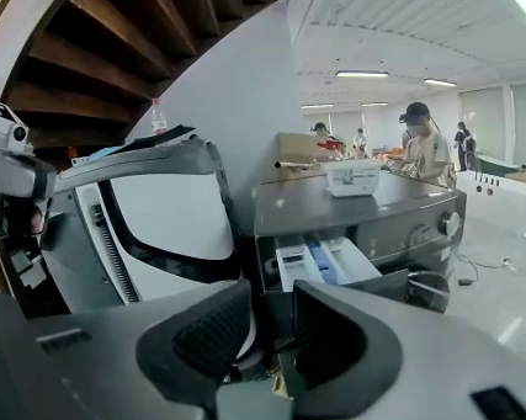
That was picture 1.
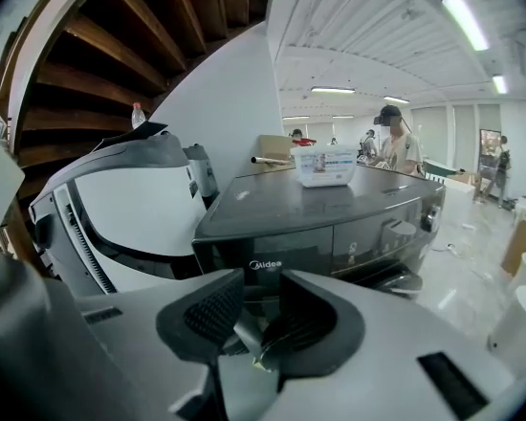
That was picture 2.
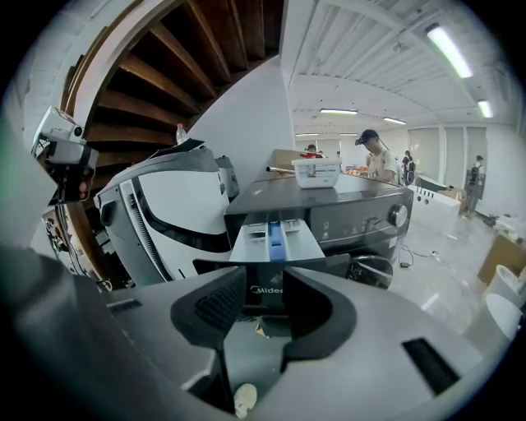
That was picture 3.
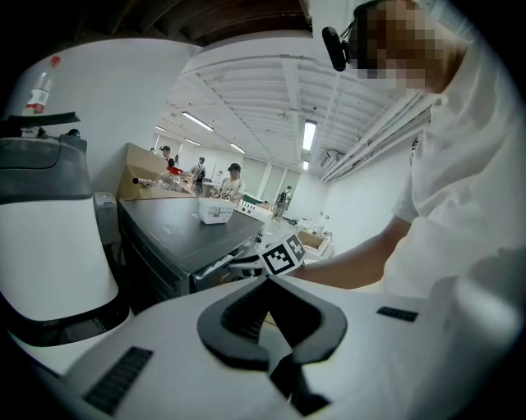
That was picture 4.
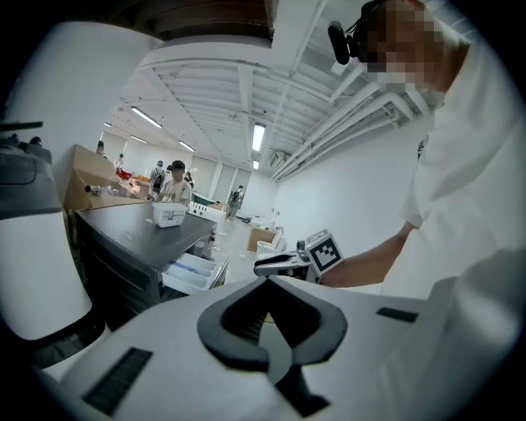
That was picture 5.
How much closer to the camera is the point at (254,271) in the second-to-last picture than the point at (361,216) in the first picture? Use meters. 0.09 meters
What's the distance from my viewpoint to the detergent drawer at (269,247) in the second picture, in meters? 0.20 meters
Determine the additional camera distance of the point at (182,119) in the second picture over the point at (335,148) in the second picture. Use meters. 0.91 meters
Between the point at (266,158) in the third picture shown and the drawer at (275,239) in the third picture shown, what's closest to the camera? the drawer at (275,239) in the third picture shown
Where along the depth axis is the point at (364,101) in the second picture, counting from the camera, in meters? 3.38 meters
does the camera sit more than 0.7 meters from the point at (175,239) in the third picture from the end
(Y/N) N
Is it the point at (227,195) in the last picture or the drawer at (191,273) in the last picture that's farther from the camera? the point at (227,195) in the last picture
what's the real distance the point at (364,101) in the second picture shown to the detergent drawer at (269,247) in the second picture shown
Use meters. 5.83 meters
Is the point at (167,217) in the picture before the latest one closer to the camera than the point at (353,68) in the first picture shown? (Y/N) Y
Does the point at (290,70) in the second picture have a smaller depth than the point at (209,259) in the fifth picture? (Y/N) N
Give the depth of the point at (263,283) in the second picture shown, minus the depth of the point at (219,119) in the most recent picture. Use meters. -2.19 meters
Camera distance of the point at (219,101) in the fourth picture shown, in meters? 2.10 meters
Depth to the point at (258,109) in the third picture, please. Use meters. 1.33 meters
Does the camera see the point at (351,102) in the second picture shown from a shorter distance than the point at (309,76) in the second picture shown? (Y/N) N
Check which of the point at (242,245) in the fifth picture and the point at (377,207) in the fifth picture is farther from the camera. the point at (242,245) in the fifth picture
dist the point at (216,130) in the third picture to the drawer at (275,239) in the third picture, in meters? 1.67 meters
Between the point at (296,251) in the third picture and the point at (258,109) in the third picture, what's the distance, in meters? 1.74 meters
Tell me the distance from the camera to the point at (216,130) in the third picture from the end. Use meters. 1.38 meters
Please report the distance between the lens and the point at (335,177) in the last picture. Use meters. 1.69 meters
